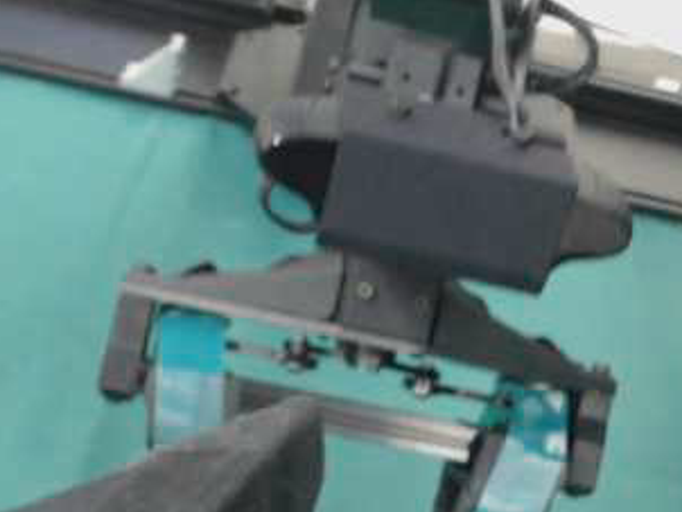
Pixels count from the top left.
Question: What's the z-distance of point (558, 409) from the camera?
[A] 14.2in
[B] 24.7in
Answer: A

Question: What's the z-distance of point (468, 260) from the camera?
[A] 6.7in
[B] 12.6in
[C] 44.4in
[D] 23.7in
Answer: B

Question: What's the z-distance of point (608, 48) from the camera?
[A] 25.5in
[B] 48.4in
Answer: B

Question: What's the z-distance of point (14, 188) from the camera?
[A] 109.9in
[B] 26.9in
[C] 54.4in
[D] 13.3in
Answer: B

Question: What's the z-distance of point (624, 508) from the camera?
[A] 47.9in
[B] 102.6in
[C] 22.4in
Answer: C

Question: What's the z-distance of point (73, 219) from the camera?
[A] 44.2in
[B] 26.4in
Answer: B

